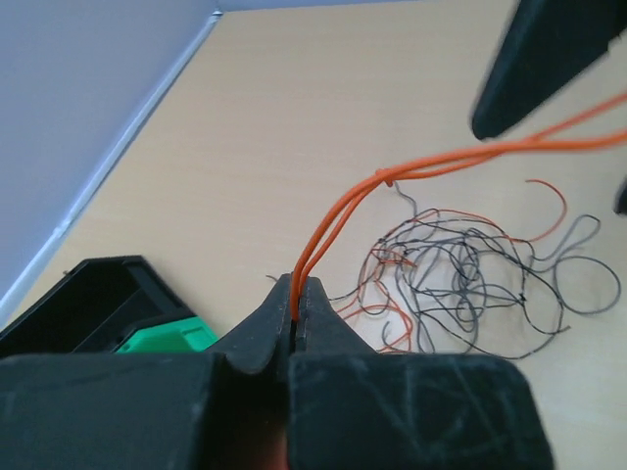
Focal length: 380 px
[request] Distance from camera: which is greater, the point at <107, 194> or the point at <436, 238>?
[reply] the point at <107, 194>
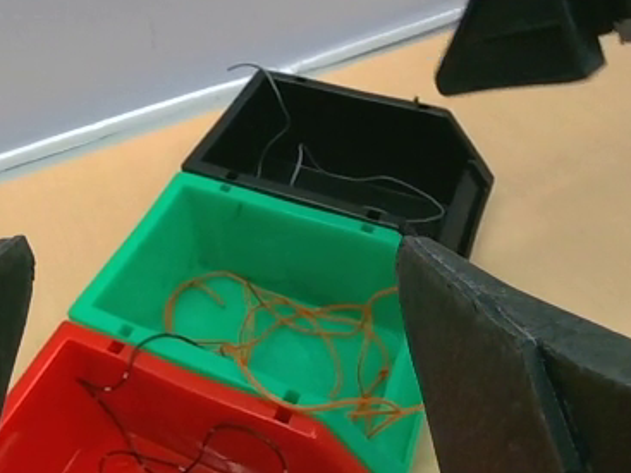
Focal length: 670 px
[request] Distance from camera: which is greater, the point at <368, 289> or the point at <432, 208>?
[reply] the point at <432, 208>
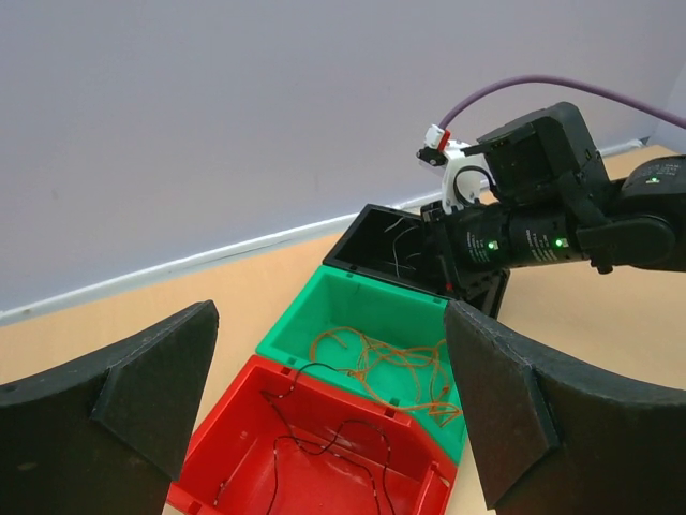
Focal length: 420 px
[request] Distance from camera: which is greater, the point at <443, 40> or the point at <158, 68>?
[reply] the point at <443, 40>
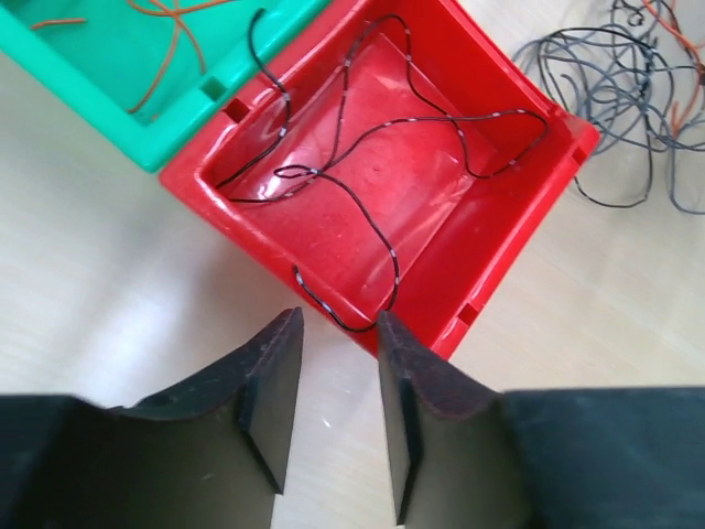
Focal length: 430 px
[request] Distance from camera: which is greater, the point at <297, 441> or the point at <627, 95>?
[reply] the point at <627, 95>
